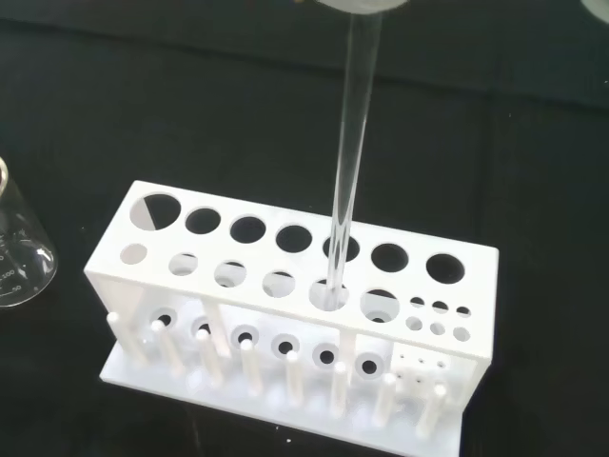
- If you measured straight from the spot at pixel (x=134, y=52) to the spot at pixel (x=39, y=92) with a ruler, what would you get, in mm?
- 101 mm
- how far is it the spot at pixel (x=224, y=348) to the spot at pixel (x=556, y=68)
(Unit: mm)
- 432 mm
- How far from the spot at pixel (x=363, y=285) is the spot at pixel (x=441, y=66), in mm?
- 338 mm
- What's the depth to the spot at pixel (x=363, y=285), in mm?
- 327 mm
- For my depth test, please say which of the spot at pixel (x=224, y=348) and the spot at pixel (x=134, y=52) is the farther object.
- The spot at pixel (x=134, y=52)
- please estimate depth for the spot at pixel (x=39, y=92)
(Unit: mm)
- 564 mm
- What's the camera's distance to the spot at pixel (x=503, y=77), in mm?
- 573 mm
